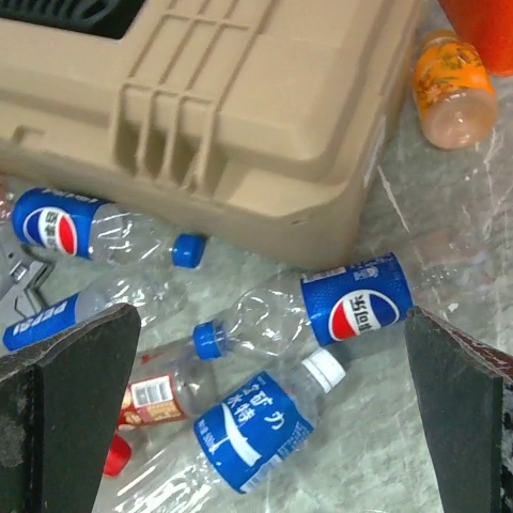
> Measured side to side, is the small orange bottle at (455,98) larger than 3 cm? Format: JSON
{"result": true}
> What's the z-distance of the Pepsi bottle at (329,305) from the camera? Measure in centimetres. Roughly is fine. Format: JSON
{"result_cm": 34}
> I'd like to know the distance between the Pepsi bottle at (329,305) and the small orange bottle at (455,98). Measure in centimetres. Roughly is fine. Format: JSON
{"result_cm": 20}
